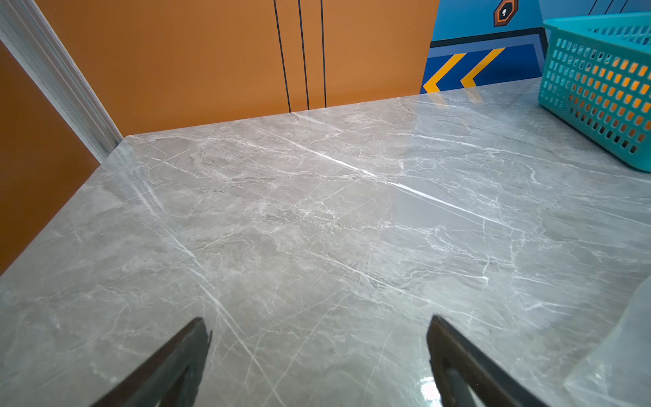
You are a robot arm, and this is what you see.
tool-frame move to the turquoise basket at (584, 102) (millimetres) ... right: 344, up: 59, forward: 253
